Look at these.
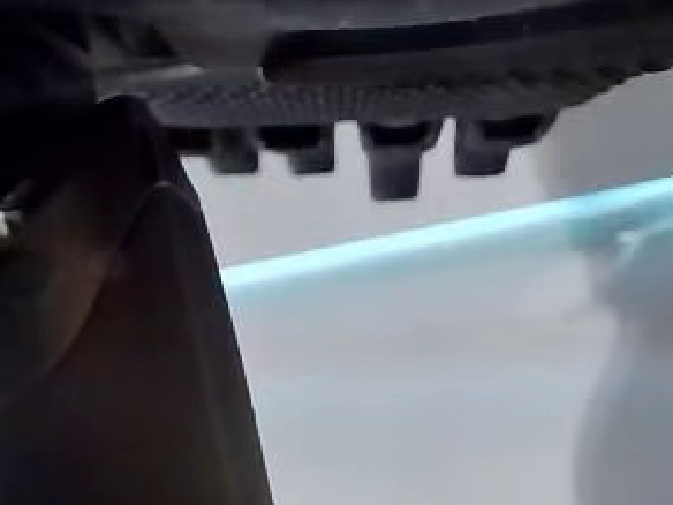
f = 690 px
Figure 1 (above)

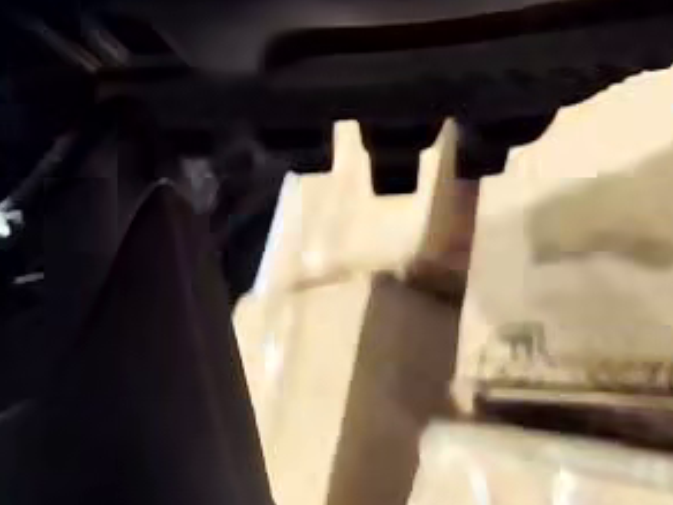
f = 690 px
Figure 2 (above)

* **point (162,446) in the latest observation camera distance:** 6.6 cm
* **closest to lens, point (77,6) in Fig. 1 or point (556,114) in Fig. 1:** point (77,6) in Fig. 1
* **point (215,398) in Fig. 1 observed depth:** 7.3 cm
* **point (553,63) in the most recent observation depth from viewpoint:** 7.6 cm
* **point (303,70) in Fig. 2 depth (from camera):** 7.1 cm
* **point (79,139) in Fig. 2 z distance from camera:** 6.1 cm
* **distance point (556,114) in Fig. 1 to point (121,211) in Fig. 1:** 5.9 cm
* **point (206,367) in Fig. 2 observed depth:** 7.3 cm
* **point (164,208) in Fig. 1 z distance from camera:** 7.2 cm
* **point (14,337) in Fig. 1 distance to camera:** 5.5 cm
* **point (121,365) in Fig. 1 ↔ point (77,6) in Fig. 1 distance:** 3.3 cm
